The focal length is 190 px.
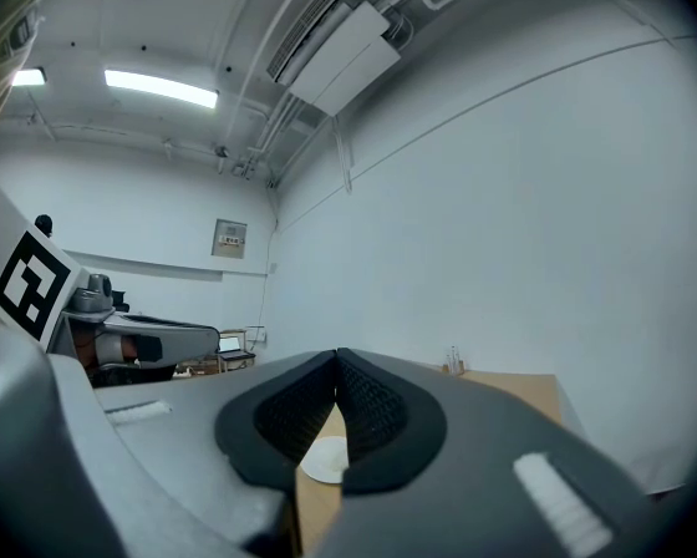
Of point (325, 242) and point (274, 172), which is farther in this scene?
point (274, 172)

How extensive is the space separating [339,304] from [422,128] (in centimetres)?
133.4

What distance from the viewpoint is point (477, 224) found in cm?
75.3

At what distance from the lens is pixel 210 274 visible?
6.462 ft

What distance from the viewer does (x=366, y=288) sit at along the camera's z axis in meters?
1.230

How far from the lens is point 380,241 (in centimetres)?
116.5

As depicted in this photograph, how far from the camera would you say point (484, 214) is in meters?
0.727

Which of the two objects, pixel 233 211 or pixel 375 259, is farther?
pixel 233 211

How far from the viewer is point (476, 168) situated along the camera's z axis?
0.734 m

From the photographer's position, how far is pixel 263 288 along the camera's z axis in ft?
7.689

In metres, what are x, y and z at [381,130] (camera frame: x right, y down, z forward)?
(0.261, -1.120, 1.170)

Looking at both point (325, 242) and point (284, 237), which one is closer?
point (325, 242)

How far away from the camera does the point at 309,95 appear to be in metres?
1.073

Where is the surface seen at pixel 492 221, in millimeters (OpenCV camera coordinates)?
(645, -245, 704)

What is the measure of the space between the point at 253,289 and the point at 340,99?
227.8 centimetres

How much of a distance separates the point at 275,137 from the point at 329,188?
93.0cm

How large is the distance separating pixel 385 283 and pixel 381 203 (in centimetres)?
51.8

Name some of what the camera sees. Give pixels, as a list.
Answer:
- plate (329, 456)
